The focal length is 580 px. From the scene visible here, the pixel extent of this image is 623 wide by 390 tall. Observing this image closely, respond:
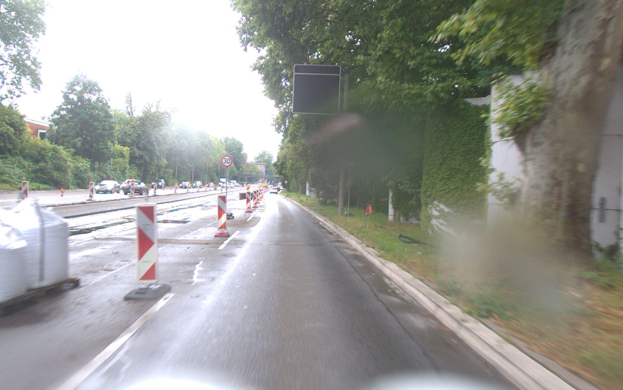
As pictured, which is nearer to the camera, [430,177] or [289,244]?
[289,244]

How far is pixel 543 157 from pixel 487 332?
4032mm

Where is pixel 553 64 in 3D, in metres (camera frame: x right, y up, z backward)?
(3.47, 1.79, -8.27)

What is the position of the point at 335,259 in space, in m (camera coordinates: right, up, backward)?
(0.53, -1.35, -12.76)

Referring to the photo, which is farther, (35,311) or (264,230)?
(264,230)

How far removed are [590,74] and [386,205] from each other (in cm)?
2221

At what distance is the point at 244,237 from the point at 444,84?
7579 mm

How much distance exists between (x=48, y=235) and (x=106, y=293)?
3.60 feet

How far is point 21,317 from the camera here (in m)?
6.63

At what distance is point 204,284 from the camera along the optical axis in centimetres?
907

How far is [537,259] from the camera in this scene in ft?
27.1

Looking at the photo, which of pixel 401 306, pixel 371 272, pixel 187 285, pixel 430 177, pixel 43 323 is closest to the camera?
pixel 43 323

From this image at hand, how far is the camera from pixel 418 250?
13.1 metres

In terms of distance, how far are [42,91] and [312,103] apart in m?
24.3

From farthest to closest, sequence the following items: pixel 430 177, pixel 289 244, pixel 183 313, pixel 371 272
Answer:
pixel 430 177 > pixel 289 244 > pixel 371 272 > pixel 183 313

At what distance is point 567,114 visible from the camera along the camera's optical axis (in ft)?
28.5

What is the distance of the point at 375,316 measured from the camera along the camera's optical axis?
7113 mm

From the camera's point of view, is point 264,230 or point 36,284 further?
point 264,230

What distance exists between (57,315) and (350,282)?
4.70 meters

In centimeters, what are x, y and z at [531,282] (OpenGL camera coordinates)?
(291, -110, -767)

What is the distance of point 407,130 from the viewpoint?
2193 centimetres

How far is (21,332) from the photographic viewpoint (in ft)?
19.9

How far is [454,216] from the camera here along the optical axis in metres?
17.9
